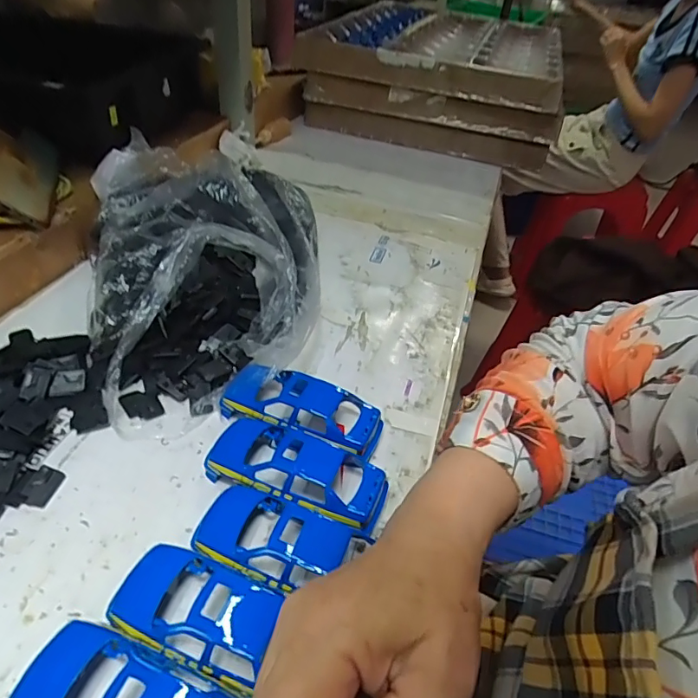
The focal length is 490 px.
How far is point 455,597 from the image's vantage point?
18.5 cm

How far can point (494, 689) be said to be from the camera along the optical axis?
32.9cm

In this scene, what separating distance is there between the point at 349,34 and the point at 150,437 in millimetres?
890

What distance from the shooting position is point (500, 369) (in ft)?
0.976

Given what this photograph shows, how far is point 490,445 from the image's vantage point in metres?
0.249

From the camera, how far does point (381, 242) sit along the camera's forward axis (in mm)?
626

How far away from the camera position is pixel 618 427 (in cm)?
27.5

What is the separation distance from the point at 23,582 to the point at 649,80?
1.806 m

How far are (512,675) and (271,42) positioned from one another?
1.195 m

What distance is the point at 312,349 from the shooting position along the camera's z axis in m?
0.458

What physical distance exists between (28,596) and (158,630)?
0.300ft

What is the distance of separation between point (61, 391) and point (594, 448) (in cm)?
39.0

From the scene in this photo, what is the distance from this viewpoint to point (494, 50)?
1154 millimetres

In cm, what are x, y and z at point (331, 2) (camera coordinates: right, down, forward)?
(-7.1, -138.3, 193.8)

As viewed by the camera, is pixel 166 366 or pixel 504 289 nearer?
pixel 166 366

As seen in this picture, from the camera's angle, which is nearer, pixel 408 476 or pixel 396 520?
pixel 396 520

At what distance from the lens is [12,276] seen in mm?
469

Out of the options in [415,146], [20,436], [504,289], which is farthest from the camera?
[504,289]

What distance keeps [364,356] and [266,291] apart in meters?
0.116

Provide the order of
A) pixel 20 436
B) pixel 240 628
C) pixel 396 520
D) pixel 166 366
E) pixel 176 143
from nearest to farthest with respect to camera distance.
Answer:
pixel 396 520 → pixel 240 628 → pixel 20 436 → pixel 166 366 → pixel 176 143

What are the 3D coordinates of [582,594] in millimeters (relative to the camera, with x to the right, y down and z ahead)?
(114, 120, 238)

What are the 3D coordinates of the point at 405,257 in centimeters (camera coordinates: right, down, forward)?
(7.1, -11.4, 60.4)
